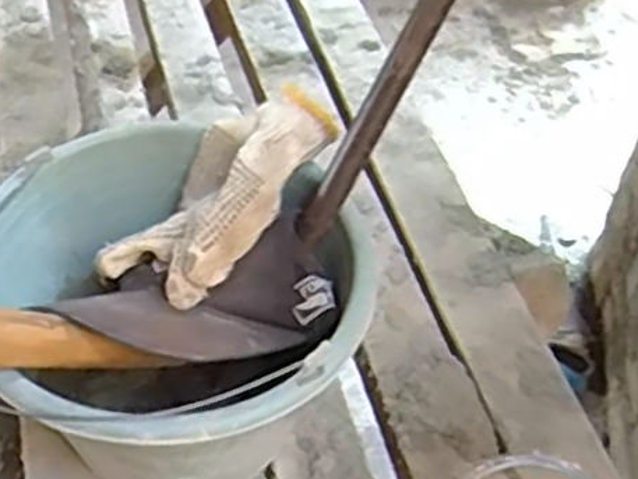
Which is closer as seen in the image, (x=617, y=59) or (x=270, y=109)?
(x=270, y=109)

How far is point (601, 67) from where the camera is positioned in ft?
7.860

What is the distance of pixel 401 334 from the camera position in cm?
72.2

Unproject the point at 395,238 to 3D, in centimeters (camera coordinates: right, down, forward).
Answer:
(6.8, -0.1, 79.9)

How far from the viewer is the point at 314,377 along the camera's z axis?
483 mm

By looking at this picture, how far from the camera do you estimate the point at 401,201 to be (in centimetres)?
81.6

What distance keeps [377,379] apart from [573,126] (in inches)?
65.89

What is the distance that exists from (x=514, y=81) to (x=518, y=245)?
162.2 centimetres

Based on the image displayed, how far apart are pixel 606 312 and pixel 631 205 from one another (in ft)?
0.687

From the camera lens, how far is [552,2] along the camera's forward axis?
258.0 cm

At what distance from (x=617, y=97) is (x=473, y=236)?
1.686m

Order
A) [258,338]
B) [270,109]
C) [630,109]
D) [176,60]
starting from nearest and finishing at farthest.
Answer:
1. [258,338]
2. [270,109]
3. [176,60]
4. [630,109]

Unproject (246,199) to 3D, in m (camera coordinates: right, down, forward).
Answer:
(-0.045, -0.025, 0.550)

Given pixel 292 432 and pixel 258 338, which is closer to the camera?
pixel 258 338

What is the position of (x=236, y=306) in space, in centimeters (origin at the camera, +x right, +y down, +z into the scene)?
(-4.9, 4.0, 53.8)

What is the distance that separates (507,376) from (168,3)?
58.3cm

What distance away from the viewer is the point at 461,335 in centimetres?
71.4

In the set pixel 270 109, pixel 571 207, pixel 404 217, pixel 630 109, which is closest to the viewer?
pixel 270 109

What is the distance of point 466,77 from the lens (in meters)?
2.309

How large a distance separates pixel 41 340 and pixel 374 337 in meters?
0.321

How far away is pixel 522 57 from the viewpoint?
241.2cm

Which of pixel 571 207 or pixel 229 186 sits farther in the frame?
pixel 571 207

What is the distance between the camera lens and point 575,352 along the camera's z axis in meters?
1.687
